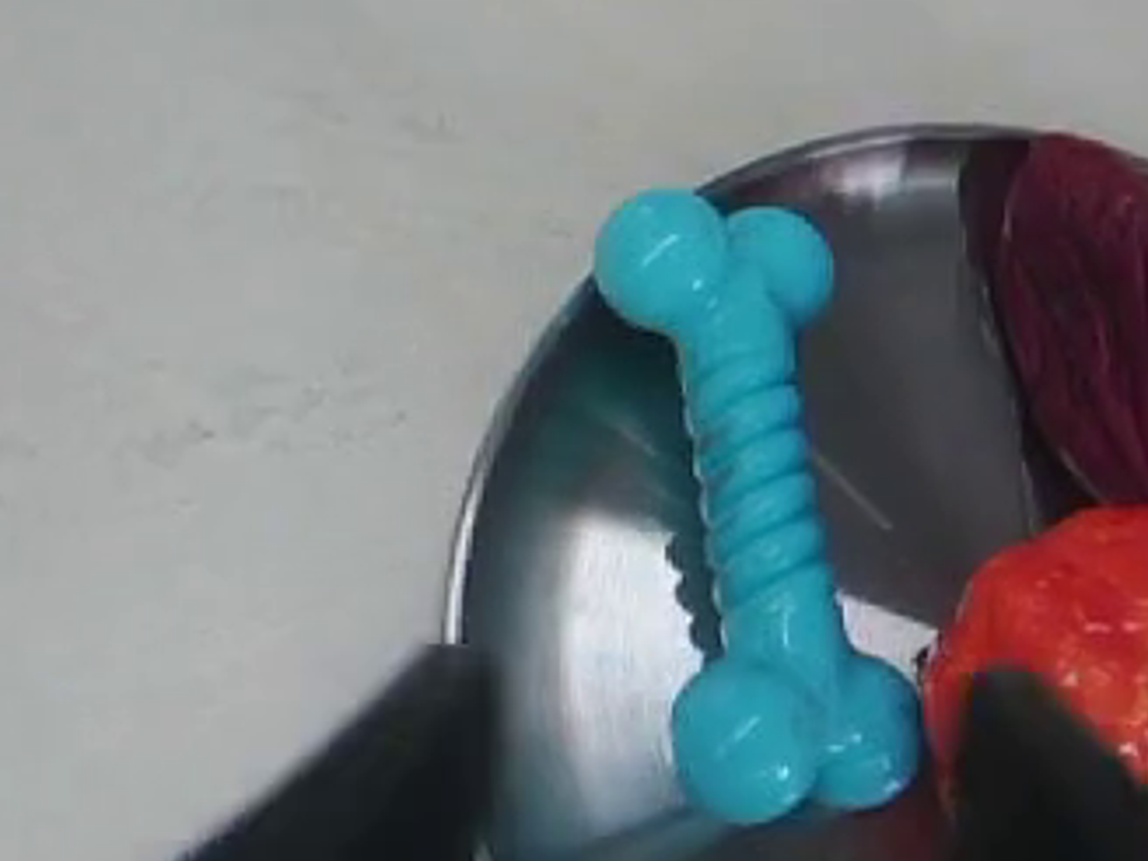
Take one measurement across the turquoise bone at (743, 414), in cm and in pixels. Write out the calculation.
Physical span ~ 12.7 cm
Opposite edges: (709, 202), (806, 804)
Span in the image = sqrt((806 - 709)**2 + (804 - 202)**2) = 610 px
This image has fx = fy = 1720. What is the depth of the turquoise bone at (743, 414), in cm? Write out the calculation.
Distance = focal length * physical span / span in the image = 1720 * 12.7 / 610 = 35.8 cm
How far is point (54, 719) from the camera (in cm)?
34.0
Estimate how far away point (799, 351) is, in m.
0.41
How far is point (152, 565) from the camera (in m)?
0.35
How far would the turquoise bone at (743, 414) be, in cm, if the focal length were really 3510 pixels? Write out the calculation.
Distance = focal length * physical span / span in the image = 3510 * 12.7 / 610 = 73.1 cm
